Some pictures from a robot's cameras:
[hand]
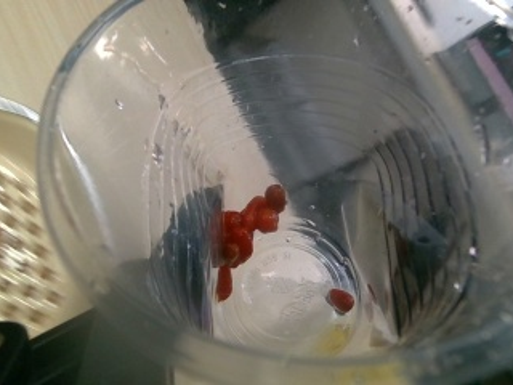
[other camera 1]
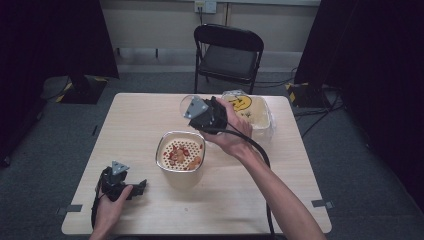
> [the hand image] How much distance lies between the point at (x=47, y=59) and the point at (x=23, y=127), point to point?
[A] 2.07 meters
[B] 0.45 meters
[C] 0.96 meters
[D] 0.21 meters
[D]
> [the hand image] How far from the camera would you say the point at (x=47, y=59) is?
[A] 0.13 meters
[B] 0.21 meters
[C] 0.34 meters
[C]
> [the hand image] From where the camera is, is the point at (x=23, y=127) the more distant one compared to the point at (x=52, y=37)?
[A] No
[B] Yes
[A]
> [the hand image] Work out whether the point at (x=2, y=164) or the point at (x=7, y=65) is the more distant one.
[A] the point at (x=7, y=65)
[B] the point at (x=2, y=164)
[A]
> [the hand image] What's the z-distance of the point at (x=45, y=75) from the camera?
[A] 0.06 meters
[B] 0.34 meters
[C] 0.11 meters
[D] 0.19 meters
[B]
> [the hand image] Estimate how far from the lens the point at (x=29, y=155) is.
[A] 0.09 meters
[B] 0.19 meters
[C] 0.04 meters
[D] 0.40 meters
[B]
